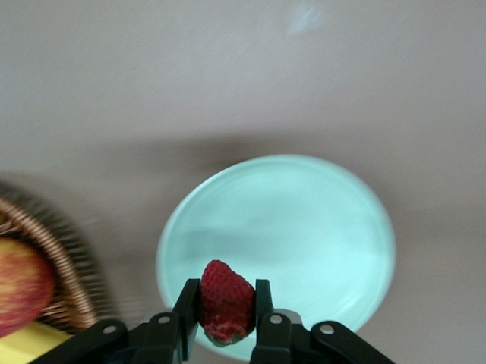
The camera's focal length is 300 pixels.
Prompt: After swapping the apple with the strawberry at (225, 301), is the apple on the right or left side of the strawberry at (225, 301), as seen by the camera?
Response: Right

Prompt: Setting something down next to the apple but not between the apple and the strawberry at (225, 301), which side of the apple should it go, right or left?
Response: Left

